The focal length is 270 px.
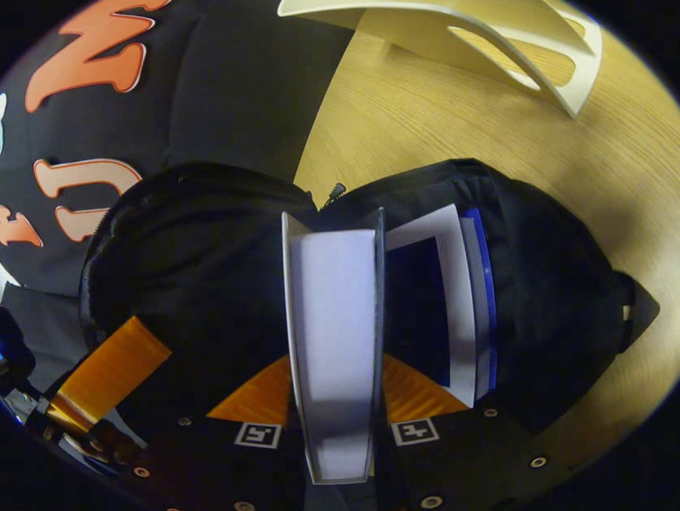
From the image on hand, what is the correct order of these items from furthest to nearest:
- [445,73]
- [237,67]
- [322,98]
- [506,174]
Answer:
[322,98], [237,67], [445,73], [506,174]

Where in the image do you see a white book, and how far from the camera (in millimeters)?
(333, 324), 101 millimeters

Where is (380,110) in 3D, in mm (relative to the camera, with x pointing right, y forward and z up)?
(60, 317, 231)

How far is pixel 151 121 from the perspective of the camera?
0.336 m

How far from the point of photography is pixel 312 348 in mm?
101

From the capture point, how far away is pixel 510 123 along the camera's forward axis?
0.506 feet

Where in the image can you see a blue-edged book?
(455,300)

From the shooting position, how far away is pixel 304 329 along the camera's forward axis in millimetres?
102

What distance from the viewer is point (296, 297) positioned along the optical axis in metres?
0.104

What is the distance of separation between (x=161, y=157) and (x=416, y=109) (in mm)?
499

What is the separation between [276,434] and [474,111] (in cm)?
28.4

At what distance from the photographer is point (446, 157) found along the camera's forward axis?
0.228 meters

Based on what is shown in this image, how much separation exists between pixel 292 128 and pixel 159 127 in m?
0.297

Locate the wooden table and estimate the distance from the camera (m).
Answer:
[537,153], 0.139 m

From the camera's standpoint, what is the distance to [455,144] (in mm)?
214

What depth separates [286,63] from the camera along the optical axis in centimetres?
36.9

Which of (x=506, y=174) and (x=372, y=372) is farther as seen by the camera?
(x=506, y=174)

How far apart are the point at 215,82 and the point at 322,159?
0.284 metres

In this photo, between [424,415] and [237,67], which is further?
[237,67]

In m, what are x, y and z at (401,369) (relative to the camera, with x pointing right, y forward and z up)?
(0.031, 0.119, -0.065)
